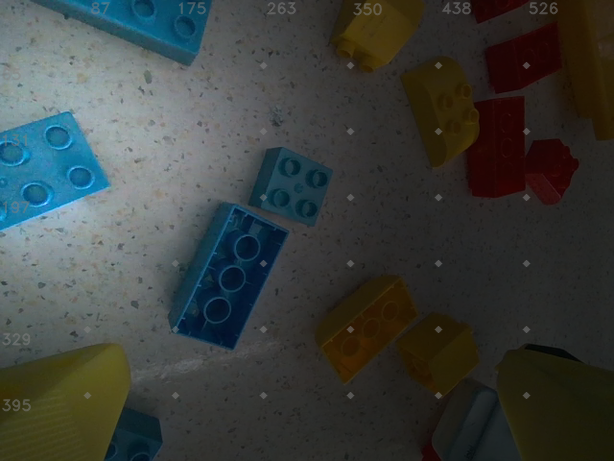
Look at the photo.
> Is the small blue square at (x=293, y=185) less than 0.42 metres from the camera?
Yes
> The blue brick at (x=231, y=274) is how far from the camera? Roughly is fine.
About 0.18 metres
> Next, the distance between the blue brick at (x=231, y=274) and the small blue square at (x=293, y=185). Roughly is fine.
About 0.05 metres
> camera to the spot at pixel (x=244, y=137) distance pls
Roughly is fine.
About 0.19 metres
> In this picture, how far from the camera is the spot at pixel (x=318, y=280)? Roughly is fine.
About 0.22 metres
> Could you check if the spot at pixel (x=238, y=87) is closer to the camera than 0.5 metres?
Yes
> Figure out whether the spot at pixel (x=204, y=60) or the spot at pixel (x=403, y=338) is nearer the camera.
The spot at pixel (x=204, y=60)
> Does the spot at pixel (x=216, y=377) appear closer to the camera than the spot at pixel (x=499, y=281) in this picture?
Yes
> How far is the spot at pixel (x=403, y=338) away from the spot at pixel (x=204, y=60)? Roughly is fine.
About 0.21 metres
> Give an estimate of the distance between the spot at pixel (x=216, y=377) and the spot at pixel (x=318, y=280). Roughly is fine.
About 0.08 metres
